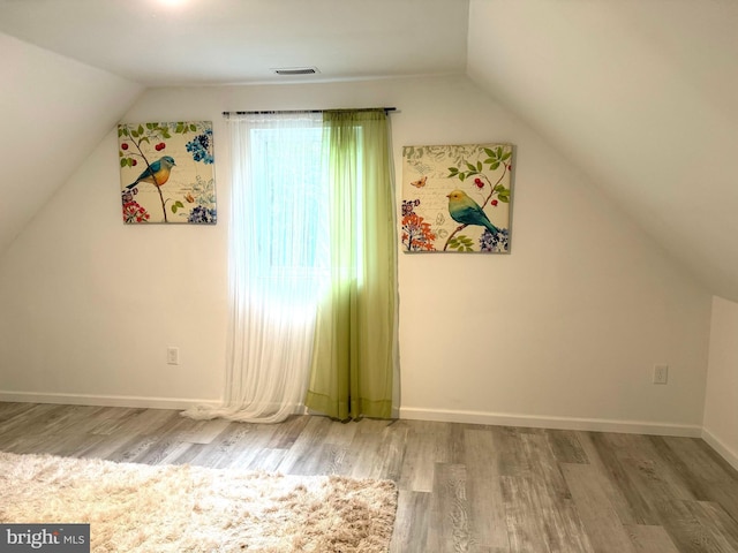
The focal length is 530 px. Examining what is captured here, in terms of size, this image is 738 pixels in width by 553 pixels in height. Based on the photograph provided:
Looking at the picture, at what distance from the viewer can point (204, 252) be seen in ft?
12.0

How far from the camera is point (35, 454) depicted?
9.87 ft

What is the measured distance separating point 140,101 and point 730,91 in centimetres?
344

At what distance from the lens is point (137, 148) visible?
3627 millimetres

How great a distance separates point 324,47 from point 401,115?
2.68 ft

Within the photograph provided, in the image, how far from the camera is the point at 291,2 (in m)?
2.08

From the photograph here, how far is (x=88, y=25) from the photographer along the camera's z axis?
2391 millimetres

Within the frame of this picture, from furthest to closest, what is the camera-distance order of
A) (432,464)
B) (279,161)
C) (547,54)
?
(279,161) > (432,464) > (547,54)

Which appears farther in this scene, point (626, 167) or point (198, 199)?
point (198, 199)

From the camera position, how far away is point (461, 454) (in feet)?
10.0

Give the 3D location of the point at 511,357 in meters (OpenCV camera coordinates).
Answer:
(0.92, 0.52, 3.44)

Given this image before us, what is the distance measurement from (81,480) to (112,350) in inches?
51.2

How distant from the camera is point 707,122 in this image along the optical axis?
4.90 feet

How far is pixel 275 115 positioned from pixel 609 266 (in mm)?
2316

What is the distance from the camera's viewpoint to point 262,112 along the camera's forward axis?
3.46m

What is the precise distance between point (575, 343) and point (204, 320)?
8.13 feet

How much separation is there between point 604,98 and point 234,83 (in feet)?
7.88

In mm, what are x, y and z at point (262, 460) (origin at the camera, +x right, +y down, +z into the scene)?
(-598, 1032, 2994)

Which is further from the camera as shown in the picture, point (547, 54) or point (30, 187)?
point (30, 187)

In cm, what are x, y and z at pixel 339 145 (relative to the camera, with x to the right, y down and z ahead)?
(-19, -83, 339)

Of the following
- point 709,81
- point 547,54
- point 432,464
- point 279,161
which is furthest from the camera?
point 279,161

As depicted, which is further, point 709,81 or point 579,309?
point 579,309

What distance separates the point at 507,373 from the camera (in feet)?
11.3
